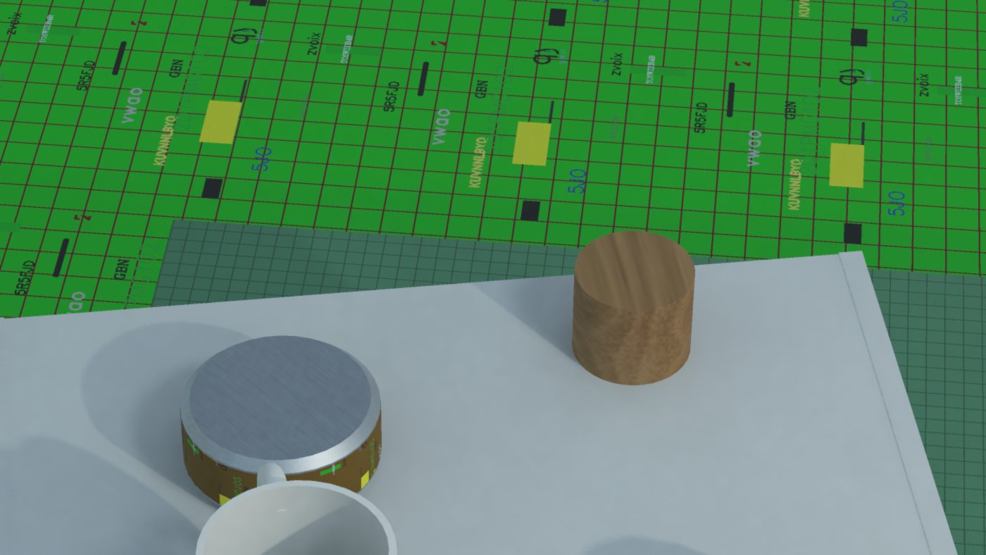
Depth of the can at x=280, y=416 from the viewer? I need it in m. Number only.
1.46
What's the distance to the cylinder at x=632, y=307 from the camera position? I need it in m. Number only.
1.50
Need depth of point x=631, y=517 from the camera. I need it in m. Number only.
1.47
